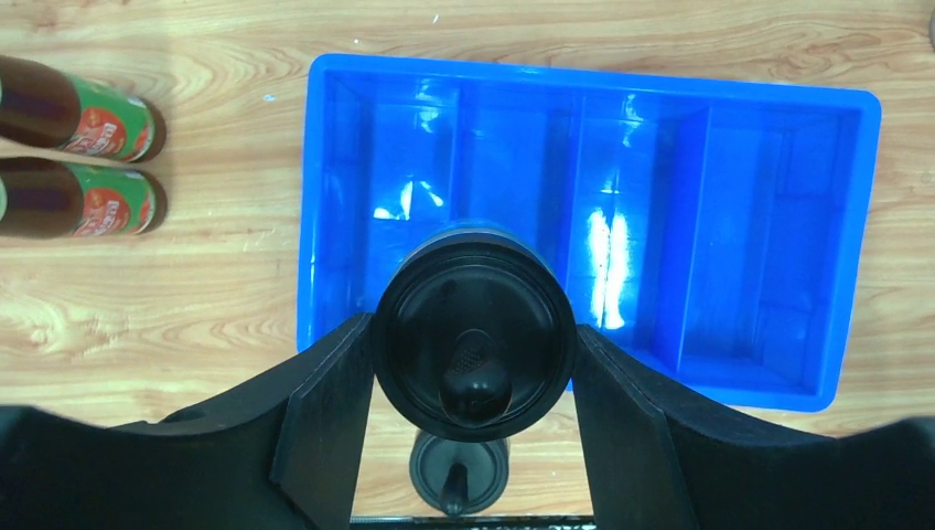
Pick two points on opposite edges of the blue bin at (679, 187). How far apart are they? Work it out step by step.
Actual size: about 34.8 cm
Edge pixels: (302, 210), (859, 253)
Size in pixels = sqrt((859 - 302)^2 + (253 - 210)^2) = 559 px
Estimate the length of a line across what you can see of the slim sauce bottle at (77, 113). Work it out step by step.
Actual size: about 4.8 cm
Edge pixels: (66, 150), (88, 81)
Size in pixels = sqrt((88 - 66)^2 + (150 - 81)^2) = 72 px
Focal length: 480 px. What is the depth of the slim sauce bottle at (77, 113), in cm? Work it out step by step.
Distance from the camera = focal length * actual size / size in pixels = 480 * 4.8 / 72 = 32.0 cm
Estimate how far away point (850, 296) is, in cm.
29.3
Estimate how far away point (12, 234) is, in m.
0.288
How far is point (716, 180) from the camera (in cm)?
36.8
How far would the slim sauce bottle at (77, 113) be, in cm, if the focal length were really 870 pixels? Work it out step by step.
Distance from the camera = focal length * actual size / size in pixels = 870 * 4.8 / 72 = 58.0 cm
